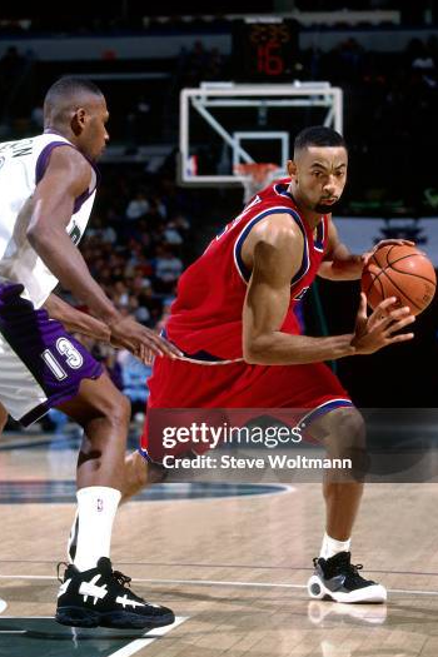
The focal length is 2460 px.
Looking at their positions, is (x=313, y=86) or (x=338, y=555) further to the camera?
(x=313, y=86)

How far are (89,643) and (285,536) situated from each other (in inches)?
196

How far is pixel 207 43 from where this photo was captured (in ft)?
140

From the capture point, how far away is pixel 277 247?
355 inches

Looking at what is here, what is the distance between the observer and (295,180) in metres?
9.63

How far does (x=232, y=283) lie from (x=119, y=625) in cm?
190

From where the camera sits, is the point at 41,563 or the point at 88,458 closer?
the point at 88,458

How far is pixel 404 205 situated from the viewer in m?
30.8

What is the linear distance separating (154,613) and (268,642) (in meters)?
0.51

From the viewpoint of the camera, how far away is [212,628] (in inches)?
339

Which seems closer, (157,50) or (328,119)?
(328,119)

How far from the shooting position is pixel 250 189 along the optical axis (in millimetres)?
25458

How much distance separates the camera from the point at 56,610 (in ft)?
28.2

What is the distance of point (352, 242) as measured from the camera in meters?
29.3

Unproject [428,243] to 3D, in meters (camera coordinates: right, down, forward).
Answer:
(2.52, -1.02, 29.56)

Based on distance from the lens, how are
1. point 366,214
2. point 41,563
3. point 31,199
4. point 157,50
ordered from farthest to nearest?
point 157,50 → point 366,214 → point 41,563 → point 31,199

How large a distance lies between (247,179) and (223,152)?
5.50m

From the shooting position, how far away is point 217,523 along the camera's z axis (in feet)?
45.6

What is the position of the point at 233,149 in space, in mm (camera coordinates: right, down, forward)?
(163, -2027, 27815)

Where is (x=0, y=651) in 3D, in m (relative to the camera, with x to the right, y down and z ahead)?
(-0.69, 1.02, 7.76)

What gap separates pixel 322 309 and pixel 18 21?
67.4ft

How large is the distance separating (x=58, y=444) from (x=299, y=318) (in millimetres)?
2926

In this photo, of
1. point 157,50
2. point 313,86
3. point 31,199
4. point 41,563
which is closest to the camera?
point 31,199
